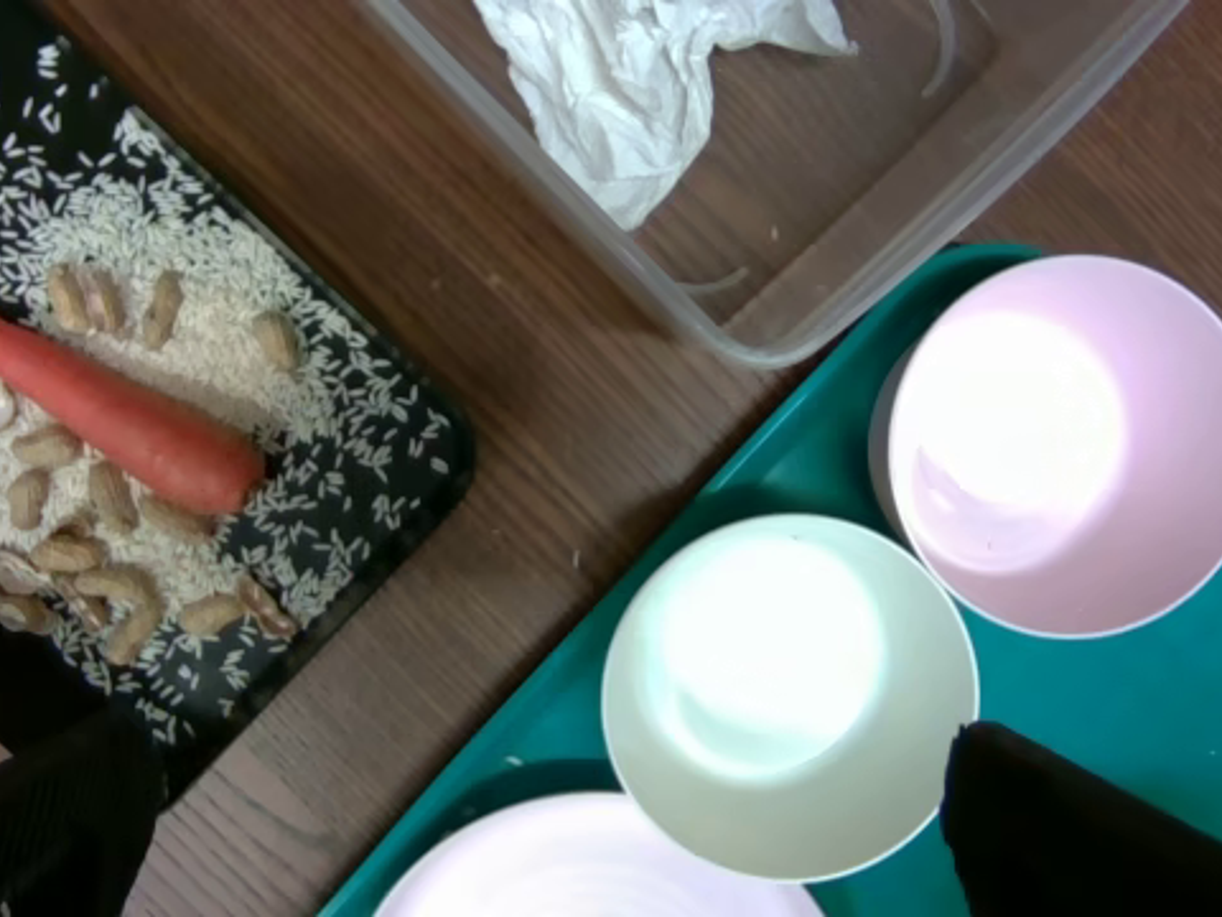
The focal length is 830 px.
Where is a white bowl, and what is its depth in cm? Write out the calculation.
Pixel: (793, 663)
Edge pixels: (716, 861), (858, 529)
Span in pixels = √((858 − 716)² + (861 − 529)²) = 361 px
Real span ≈ 11.7 cm
Depth = focal length × real span / span in pixels = 830 × 11.7 / 361 = 26.9 cm
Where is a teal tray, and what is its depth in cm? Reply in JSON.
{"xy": [1200, 704], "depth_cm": 30.8}
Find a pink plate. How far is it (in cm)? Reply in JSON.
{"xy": [561, 857], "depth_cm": 30.6}
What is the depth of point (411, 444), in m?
0.30
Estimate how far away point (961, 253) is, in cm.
29.0
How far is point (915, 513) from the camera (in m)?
0.29
